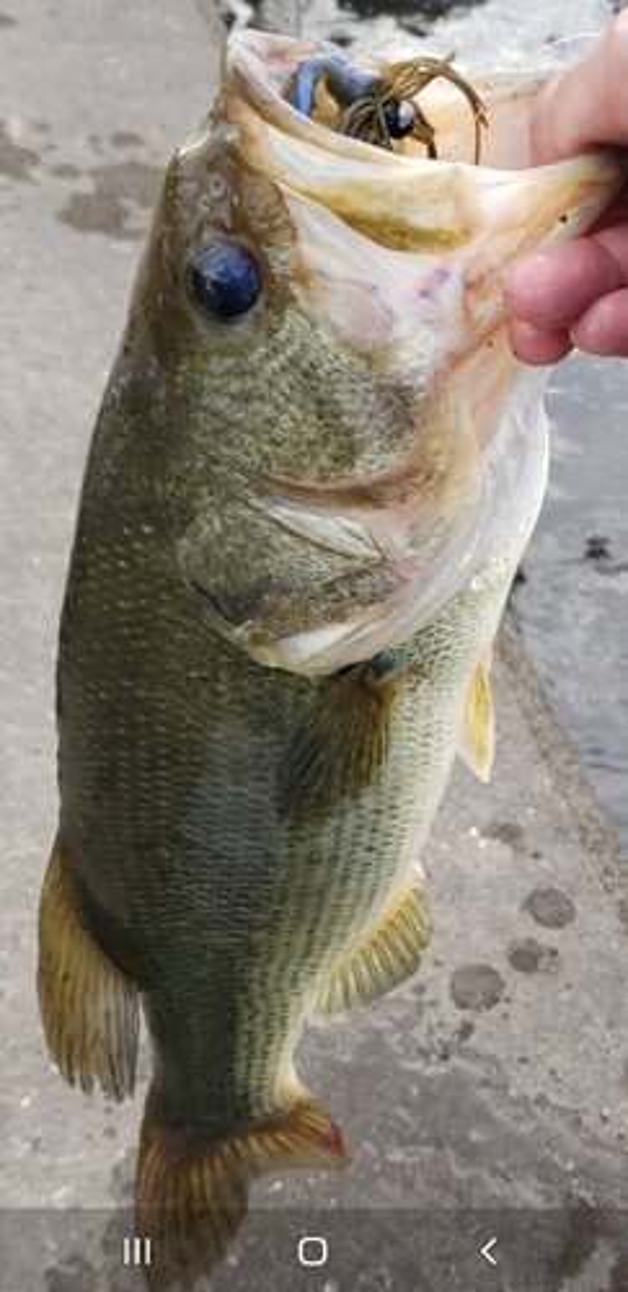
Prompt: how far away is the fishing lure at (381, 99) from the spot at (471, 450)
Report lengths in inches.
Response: 3.7

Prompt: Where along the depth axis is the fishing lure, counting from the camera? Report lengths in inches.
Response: 21.5

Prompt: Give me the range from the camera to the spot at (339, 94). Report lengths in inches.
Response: 21.9

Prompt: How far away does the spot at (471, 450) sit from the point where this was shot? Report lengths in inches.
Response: 22.7

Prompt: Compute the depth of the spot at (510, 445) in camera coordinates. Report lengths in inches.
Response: 23.4

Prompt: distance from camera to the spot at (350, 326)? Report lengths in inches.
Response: 21.8

